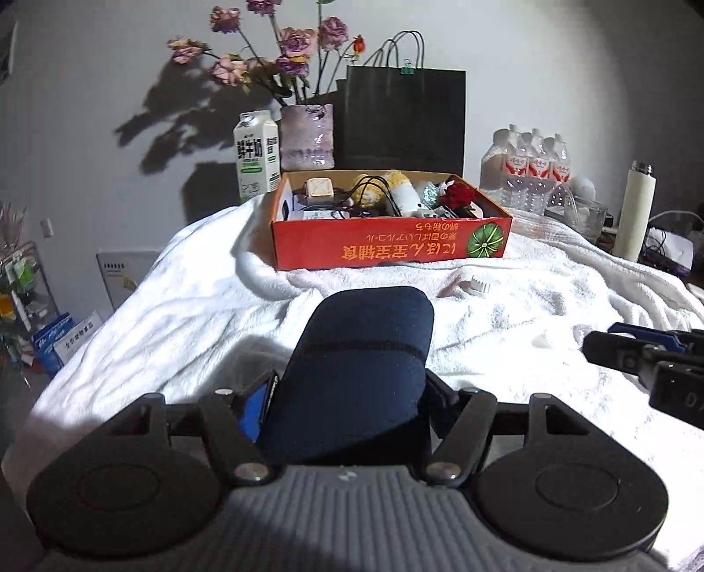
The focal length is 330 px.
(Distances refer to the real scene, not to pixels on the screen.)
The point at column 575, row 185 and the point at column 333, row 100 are 24.3 inches apart.
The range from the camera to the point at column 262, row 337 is 10.9 inches.
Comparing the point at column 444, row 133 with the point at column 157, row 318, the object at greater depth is the point at column 444, row 133.
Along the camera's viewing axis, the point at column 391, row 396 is 4.3 inches out.
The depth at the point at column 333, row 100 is 26.1 inches.
